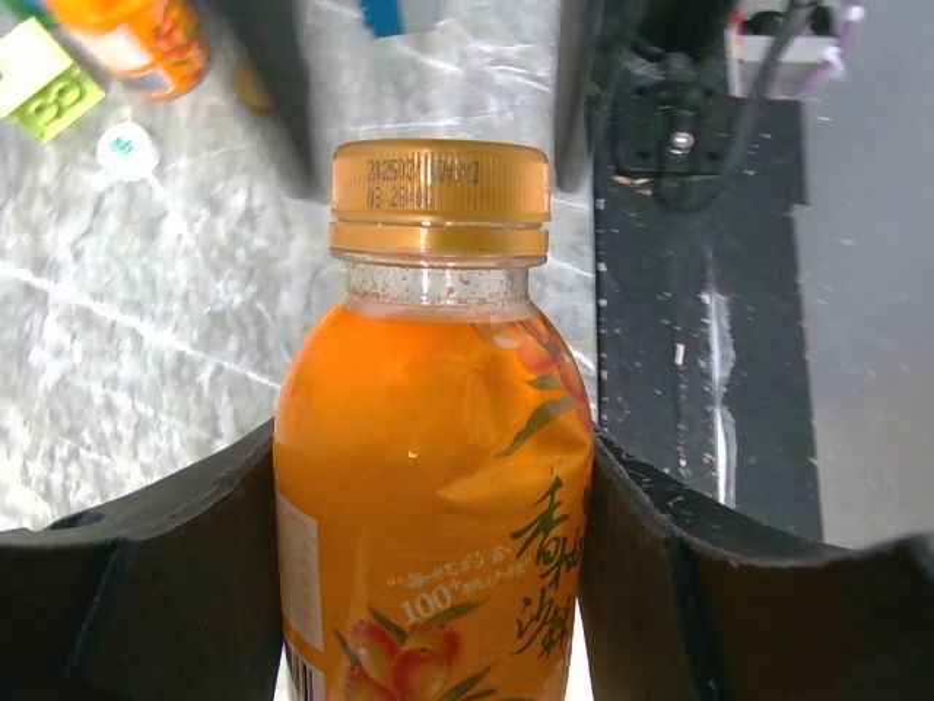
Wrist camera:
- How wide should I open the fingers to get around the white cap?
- 33mm
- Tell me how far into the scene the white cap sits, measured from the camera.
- 330mm
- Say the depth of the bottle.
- 86mm
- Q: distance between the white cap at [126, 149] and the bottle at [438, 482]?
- 340mm
